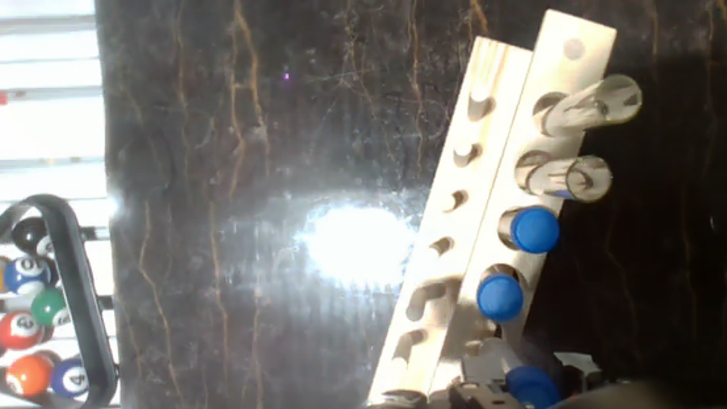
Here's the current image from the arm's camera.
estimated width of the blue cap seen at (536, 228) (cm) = 2.1
